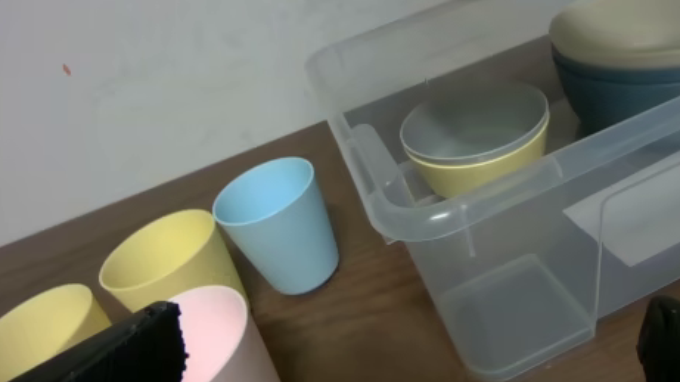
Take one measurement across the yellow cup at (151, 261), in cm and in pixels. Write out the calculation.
Physical span ≈ 8.2 cm
Endpoints: (100, 269), (226, 250)
Apparent span = √((226 - 100)² + (269 - 250)²) = 127 px
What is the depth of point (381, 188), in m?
0.20
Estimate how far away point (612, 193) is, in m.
0.21
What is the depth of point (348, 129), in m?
0.26
